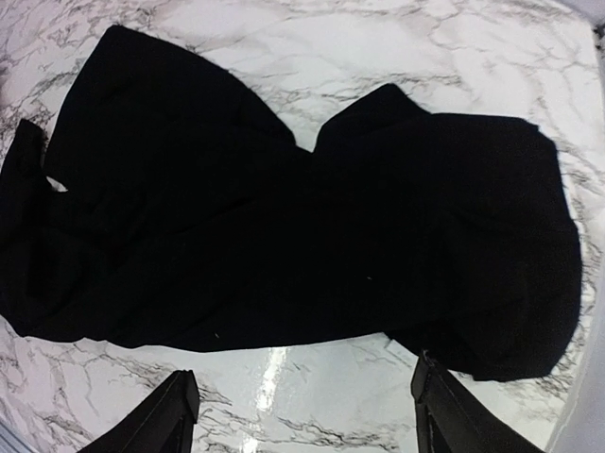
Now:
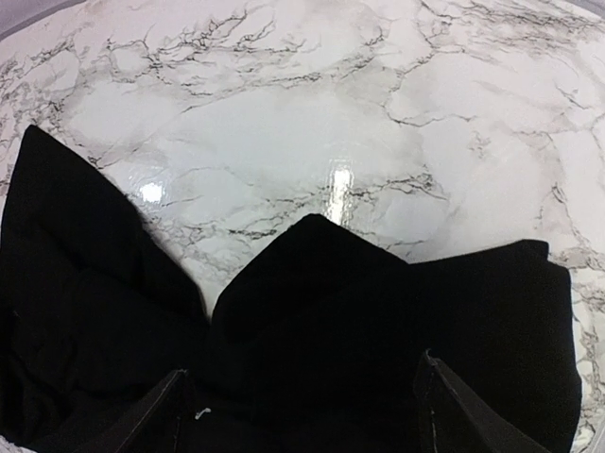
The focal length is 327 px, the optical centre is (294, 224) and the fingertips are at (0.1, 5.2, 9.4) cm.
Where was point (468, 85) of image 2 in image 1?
[481, 33]
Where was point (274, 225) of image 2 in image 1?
[357, 93]
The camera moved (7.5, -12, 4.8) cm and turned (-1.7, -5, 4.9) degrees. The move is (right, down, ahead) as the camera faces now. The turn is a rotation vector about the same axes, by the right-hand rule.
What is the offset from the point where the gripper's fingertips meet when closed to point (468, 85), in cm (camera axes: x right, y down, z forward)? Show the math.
Match in image 1: (481, 33)
Lens distortion: too large to triangulate
Depth by eye ~ 17.1 cm
Right of the camera ~ 10.9 cm
Down from the camera ~ -8.7 cm
Offset = (right, down, depth) - fingertips = (10.9, -8.7, 17.1) - (0.1, 5.2, 9.4) = (10.8, -13.9, 7.7) cm
Between the fingers? no
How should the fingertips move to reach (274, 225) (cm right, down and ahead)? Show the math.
Match in image 1: (357, 93)
Lens distortion: too large to triangulate
Depth by eye ~ 19.2 cm
Right of the camera = (x - centre x) * depth / focal length = (274 - 294) * 19.2 / 327 = -1.2 cm
Down from the camera = (y - centre y) * depth / focal length = (225 - 224) * 19.2 / 327 = 0.1 cm
Offset = (right, down, depth) - fingertips = (-1.2, 0.1, 19.2) - (0.1, 5.2, 9.4) = (-1.3, -5.1, 9.8) cm
Between the fingers? no
